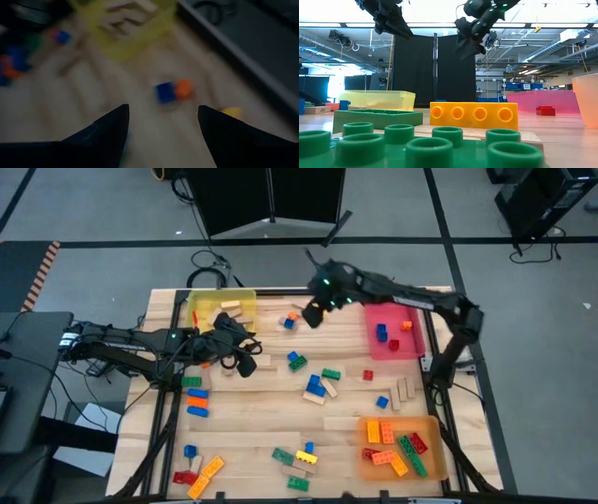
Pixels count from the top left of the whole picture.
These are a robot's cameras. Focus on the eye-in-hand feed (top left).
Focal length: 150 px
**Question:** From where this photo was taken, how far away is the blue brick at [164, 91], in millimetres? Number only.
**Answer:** 279

